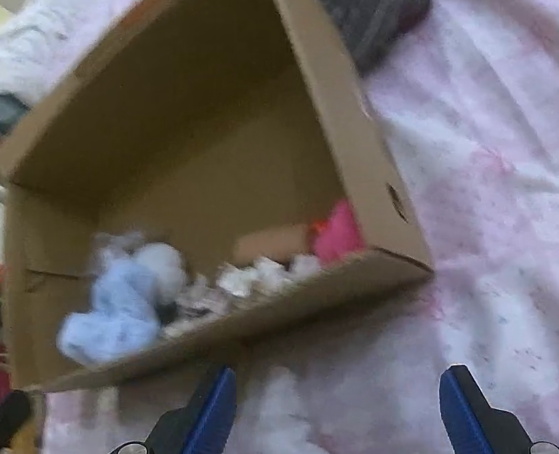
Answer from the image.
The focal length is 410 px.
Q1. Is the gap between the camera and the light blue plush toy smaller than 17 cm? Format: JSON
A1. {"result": false}

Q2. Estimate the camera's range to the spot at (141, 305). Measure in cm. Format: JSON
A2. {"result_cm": 25.1}

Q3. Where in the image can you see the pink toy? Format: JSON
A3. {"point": [341, 231]}

